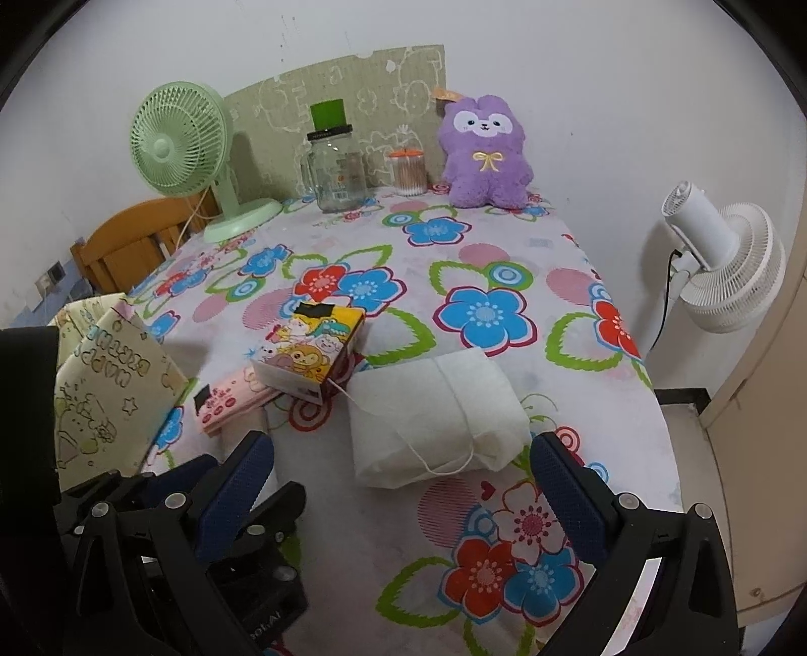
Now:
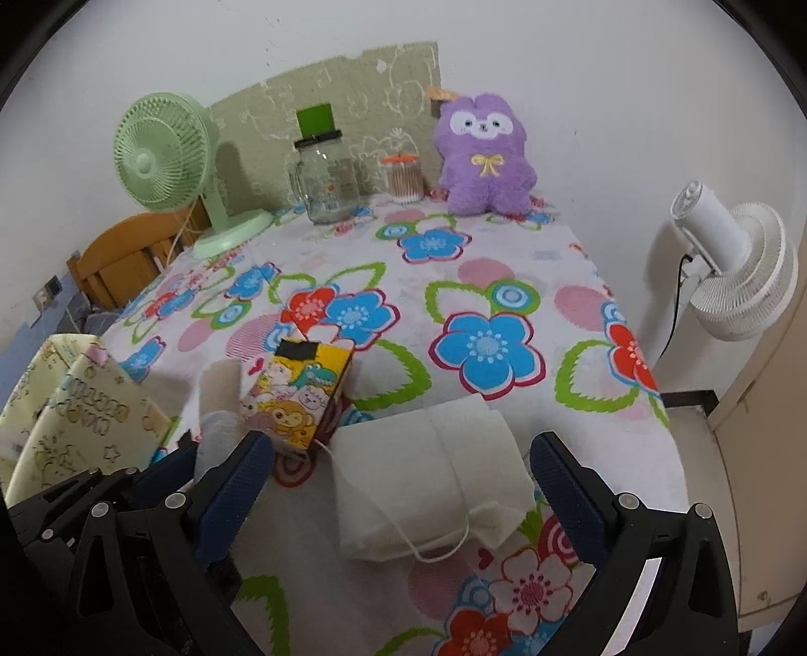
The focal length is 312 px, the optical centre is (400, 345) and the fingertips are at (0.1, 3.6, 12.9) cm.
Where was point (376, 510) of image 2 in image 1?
[392, 433]
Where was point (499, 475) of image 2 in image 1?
[499, 409]
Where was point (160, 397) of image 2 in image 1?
[177, 360]
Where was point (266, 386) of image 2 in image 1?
[285, 336]
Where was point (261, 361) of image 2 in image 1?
[277, 327]
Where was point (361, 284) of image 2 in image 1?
[370, 263]
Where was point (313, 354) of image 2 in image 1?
[329, 313]
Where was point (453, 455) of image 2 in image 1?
[459, 392]
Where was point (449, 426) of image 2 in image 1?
[454, 370]
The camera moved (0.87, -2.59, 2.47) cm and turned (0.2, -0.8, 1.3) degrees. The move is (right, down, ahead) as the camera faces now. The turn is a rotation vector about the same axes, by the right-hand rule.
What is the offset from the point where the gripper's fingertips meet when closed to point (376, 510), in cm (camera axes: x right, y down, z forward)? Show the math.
Match in image 1: (392, 433)
Lens distortion: too large to triangulate
Depth ~ 11.7 cm
Right of the camera ~ -1.0 cm
Down from the camera ~ 6.9 cm
From the fingertips = (right, down, depth) - fingertips = (-1.0, 6.9, 11.7) - (0.1, 3.6, 12.9) = (-1.1, 3.3, -1.2) cm
If I closed now, would that point be between the fingertips? no
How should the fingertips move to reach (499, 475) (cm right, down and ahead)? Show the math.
Match in image 1: (499, 409)
Lens distortion: too large to triangulate
Depth ~ 12.0 cm
Right of the camera ~ 4.2 cm
Down from the camera ~ 5.5 cm
From the fingertips = (right, down, depth) - fingertips = (4.2, 5.5, 12.0) - (0.1, 3.6, 12.9) = (4.1, 1.9, -0.9) cm
If I closed now, would that point be between the fingertips? maybe
